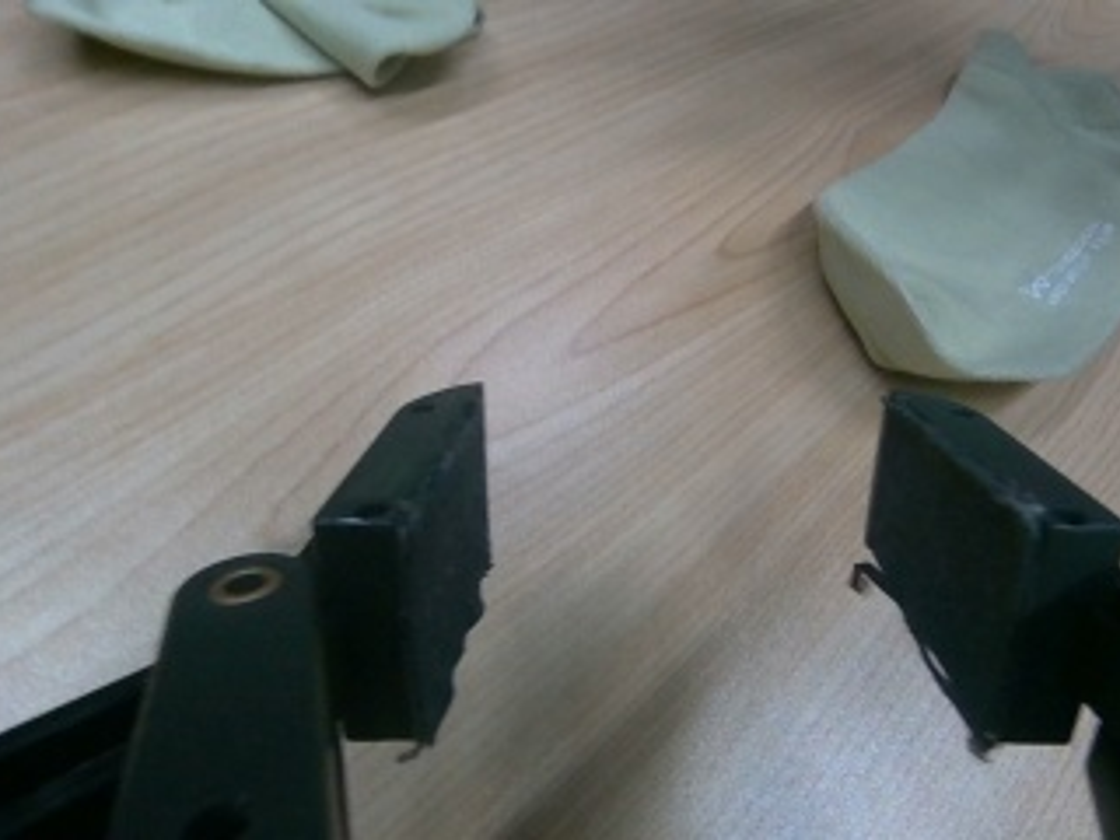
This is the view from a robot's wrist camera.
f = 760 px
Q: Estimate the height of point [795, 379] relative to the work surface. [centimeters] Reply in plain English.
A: Point [795, 379] is 0.0 cm above the work surface.
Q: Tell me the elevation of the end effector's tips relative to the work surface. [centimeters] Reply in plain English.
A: The tool tip's height over the work surface is 2.5 cm.
